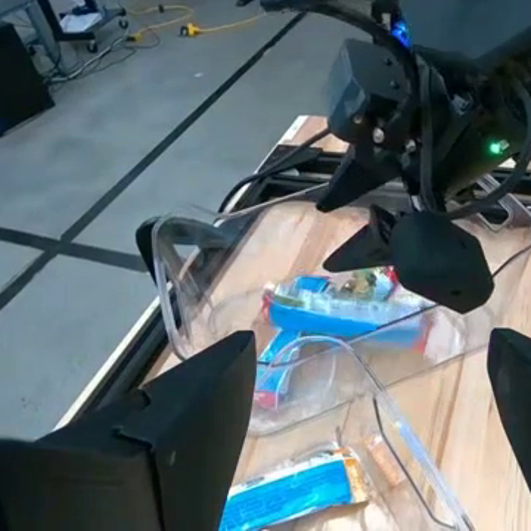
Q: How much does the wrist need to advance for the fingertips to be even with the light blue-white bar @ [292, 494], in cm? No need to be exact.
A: Around 13 centimetres.
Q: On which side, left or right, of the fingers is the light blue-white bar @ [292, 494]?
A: Left.
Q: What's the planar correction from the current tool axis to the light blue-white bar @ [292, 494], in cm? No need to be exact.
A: Left: 3 centimetres and down: 17 centimetres.
